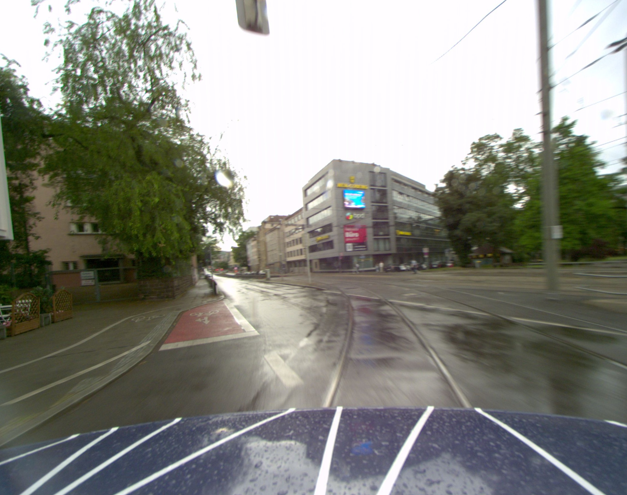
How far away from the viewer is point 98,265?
110 ft

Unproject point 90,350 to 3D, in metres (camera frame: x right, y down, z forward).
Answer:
(-5.10, 2.40, 6.60)

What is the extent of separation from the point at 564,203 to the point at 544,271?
20952mm

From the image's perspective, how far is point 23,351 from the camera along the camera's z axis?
7.13m

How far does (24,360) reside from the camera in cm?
624

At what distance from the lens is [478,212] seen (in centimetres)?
3414

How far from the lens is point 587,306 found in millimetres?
7505

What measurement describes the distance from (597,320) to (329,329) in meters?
6.82

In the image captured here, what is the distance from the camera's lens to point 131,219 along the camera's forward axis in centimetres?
1611

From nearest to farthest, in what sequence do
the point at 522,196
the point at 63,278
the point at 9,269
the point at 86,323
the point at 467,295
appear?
the point at 86,323, the point at 467,295, the point at 9,269, the point at 63,278, the point at 522,196

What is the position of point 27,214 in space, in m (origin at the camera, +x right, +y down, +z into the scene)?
(-14.81, -1.60, 16.01)

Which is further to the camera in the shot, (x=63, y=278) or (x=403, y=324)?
(x=63, y=278)

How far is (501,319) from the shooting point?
6.89m

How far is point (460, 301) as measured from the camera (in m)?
10.4

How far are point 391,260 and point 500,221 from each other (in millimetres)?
22832

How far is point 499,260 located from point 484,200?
55.7ft

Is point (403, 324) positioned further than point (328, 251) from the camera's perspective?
No

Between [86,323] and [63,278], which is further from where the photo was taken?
[63,278]

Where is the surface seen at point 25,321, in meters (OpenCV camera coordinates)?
(-8.68, 2.28, 8.98)

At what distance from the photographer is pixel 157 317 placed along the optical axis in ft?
36.7

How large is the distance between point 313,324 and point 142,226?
11.3 m

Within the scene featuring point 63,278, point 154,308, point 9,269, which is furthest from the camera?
point 63,278

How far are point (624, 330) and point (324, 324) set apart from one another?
278 inches
